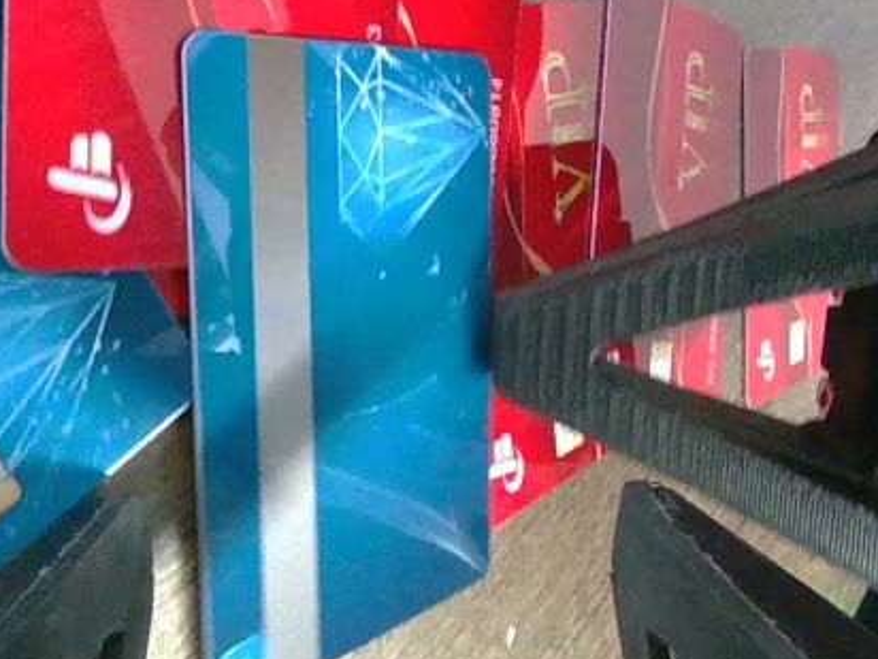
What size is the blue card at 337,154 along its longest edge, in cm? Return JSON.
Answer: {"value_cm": 8.5}
